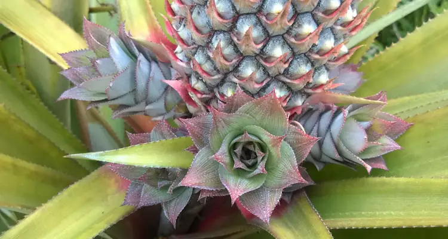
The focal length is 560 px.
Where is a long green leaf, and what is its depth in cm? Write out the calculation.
Location: (148, 155)
Edges: (67, 156), (191, 153)
Size in the image = √((191 − 67)² + (156 − 153)²) = 124 px
True size ≈ 6.6 cm
Depth = focal length × true size ÷ size in the image = 560 × 6.6 ÷ 124 = 29.8 cm
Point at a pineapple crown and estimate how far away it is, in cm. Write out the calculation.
Location: (248, 152)
Edges: (181, 120), (311, 181)
Size in the image = √((311 − 181)² + (181 − 120)²) = 144 px
True size ≈ 7.6 cm
Depth = focal length × true size ÷ size in the image = 560 × 7.6 ÷ 144 = 29.6 cm
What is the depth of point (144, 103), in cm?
35.7
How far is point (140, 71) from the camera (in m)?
0.344
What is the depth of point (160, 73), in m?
0.358
